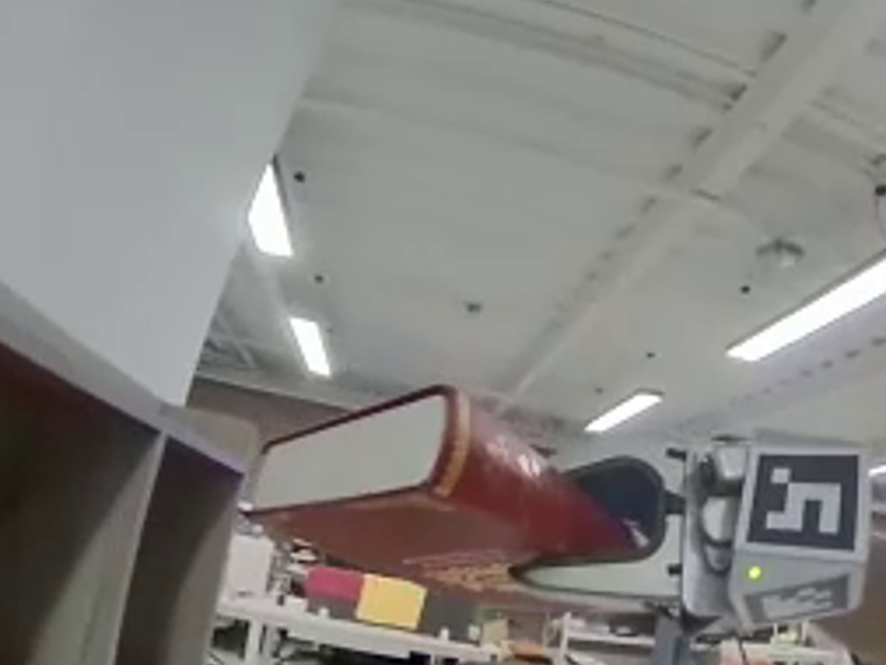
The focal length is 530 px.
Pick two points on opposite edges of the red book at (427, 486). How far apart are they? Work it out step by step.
Real span ≈ 17.7 cm
Endpoints: (295, 434), (591, 552)
Span in pixels = √((591 − 295)² + (552 − 434)²) = 319 px
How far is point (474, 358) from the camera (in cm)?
407.9
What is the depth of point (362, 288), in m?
3.371
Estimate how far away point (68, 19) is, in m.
0.297
